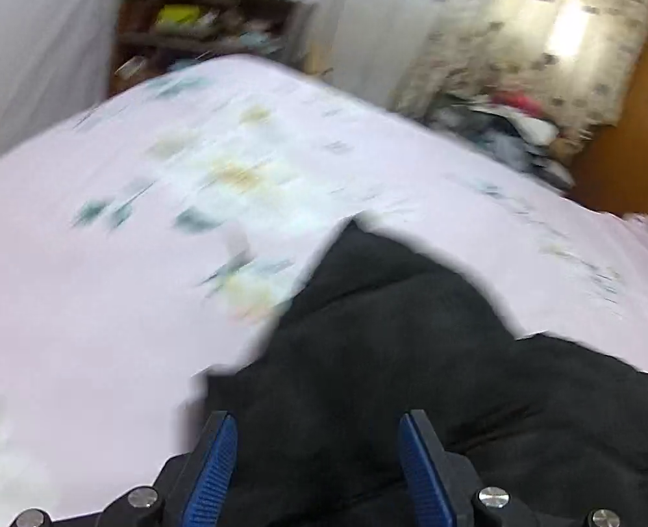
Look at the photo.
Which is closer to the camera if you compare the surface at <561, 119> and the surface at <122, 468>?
surface at <122, 468>
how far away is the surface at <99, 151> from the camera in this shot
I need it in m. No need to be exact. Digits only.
0.3
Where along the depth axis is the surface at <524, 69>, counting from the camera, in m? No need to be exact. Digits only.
1.5
